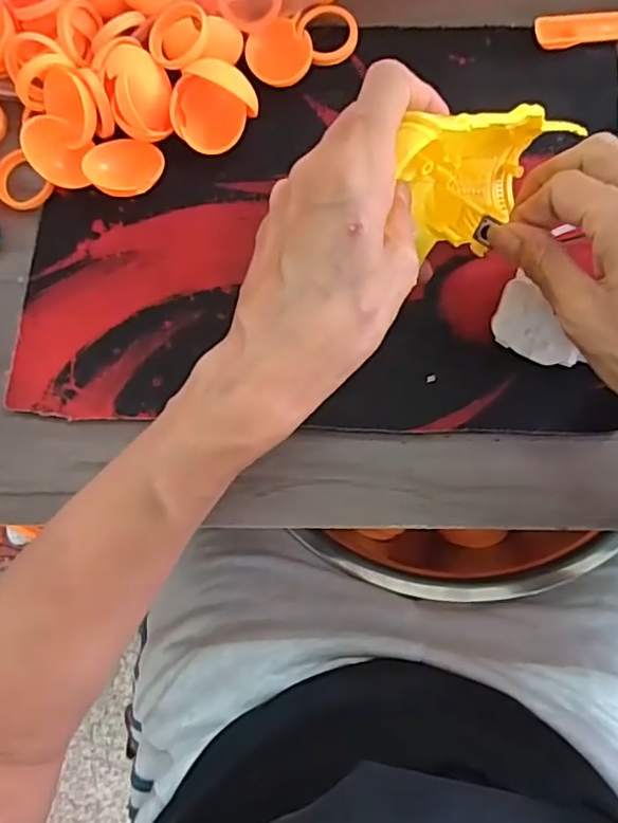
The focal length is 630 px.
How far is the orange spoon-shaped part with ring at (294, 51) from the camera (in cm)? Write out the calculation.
Endpoints: (248, 69), (356, 19)
Actual span ≈ 6.7 cm
Span in pixels = √((356 − 248)² + (69 − 19)²) = 119 px
Depth = focal length × actual span ÷ span in pixels = 630 × 6.7 ÷ 119 = 35.5 cm
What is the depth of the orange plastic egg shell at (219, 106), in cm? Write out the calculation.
Endpoints: (214, 58), (214, 155)
Actual span ≈ 5.3 cm
Span in pixels = 155 − 58 = 97 px
Depth = focal length × actual span ÷ span in pixels = 630 × 5.3 ÷ 97 = 34.4 cm
